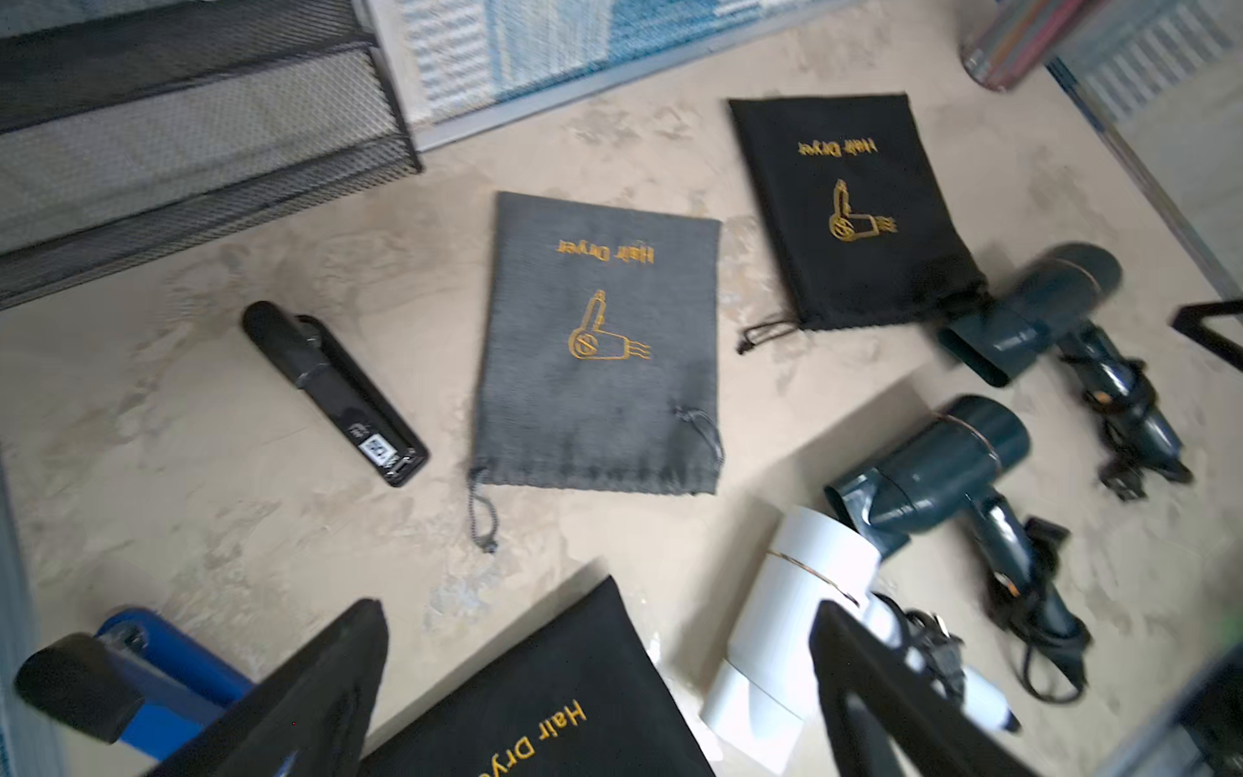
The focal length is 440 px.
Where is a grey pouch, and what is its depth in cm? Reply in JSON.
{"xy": [597, 386], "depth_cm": 37.3}
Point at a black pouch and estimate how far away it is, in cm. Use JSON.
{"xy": [878, 263], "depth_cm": 43.4}
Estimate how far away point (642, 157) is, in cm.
44.0
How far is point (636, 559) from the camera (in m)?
0.346
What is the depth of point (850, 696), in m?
0.086
